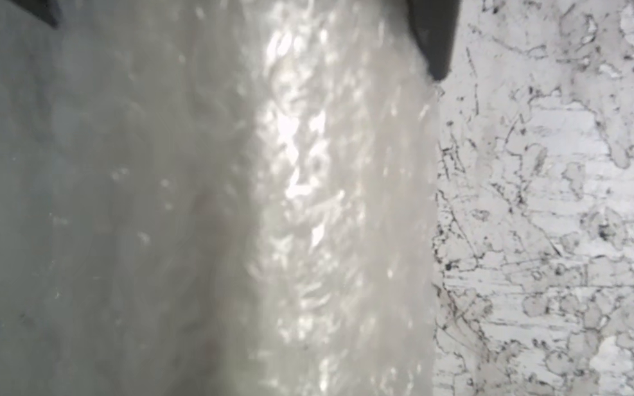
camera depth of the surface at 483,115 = 14 cm.
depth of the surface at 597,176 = 13 cm.
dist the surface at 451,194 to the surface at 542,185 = 3 cm.
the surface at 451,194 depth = 14 cm.
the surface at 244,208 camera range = 7 cm.
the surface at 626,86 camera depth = 13 cm.
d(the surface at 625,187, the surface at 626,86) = 3 cm.
